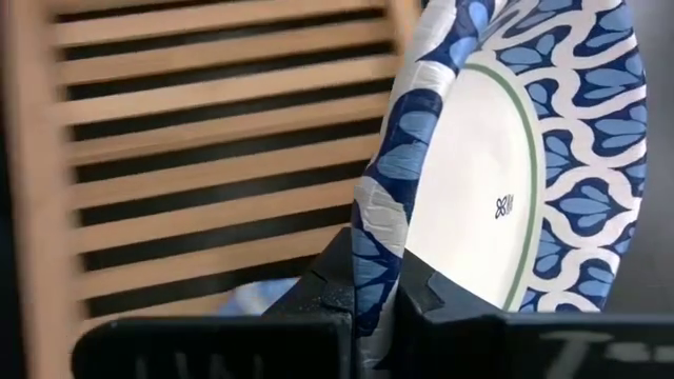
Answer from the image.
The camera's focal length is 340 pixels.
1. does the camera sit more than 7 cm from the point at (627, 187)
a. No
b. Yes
b. Yes
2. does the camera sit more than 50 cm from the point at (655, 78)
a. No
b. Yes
a. No
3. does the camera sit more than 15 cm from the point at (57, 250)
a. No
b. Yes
b. Yes
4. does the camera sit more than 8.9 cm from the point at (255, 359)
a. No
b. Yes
a. No
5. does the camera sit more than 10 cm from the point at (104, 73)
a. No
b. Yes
b. Yes
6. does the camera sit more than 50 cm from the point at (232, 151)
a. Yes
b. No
b. No
